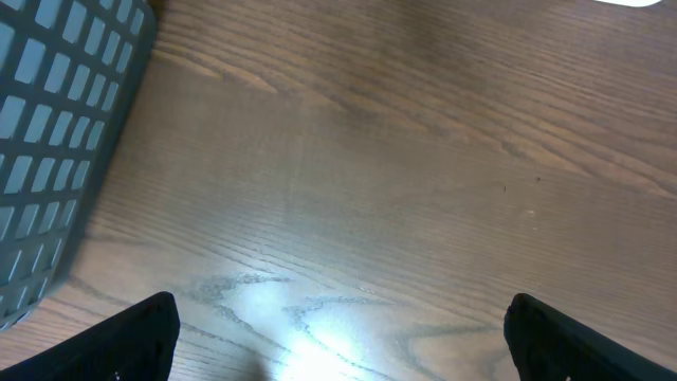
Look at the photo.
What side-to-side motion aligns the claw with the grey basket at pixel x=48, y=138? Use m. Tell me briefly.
Probably 0.209m left.
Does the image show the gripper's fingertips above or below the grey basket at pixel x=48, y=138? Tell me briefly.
The gripper's fingertips appear below the grey basket at pixel x=48, y=138 in the image.
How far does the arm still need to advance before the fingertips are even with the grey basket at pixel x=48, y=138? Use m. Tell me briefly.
Roughly 0.163m ahead of the tips.
